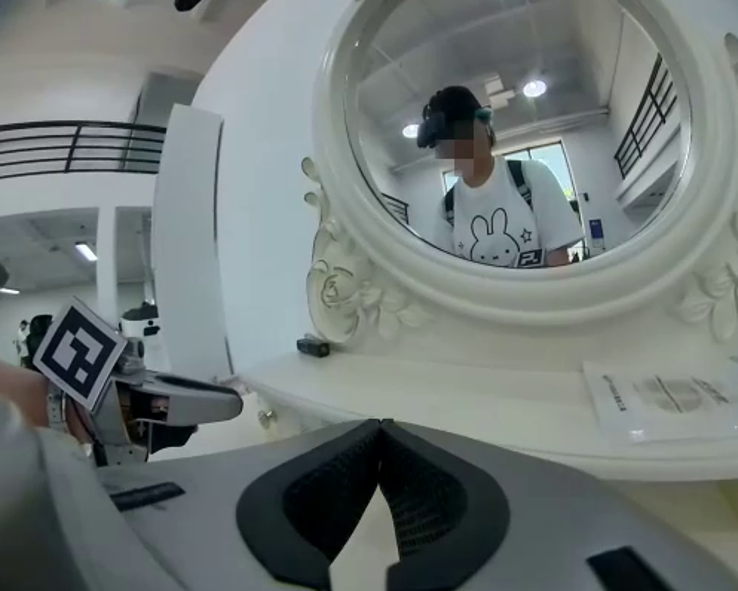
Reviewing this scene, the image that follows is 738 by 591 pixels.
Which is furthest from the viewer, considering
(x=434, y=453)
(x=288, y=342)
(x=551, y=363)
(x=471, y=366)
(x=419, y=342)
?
(x=288, y=342)

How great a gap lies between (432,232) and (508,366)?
0.521ft

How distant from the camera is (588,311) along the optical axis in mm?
128

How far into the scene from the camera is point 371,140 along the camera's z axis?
11.75 inches

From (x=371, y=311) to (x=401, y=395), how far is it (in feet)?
0.423

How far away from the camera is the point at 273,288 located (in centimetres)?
50.6

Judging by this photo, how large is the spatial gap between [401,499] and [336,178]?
13.27 inches

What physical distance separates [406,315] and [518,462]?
0.200m

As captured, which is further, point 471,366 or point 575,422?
point 471,366

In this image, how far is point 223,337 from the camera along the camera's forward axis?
850 millimetres

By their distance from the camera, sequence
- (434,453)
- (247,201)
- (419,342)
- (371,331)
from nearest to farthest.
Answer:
1. (434,453)
2. (419,342)
3. (371,331)
4. (247,201)

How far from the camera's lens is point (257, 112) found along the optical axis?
54.7 cm

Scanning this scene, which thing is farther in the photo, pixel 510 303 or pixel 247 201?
pixel 247 201

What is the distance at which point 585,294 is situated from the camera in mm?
128

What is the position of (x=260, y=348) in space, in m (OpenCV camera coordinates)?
(-0.319, 0.152, 0.614)

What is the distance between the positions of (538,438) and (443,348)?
14.1 centimetres

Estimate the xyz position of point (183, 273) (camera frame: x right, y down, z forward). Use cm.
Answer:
(-73.0, -9.1, 74.4)

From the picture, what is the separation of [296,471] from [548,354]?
0.686 ft

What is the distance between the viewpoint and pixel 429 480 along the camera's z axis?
0.214 ft

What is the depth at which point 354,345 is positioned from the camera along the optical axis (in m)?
0.313

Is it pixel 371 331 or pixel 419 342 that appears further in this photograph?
pixel 371 331

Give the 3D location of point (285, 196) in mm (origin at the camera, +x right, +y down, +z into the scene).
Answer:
(-174, -207, 436)

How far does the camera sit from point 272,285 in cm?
51.1
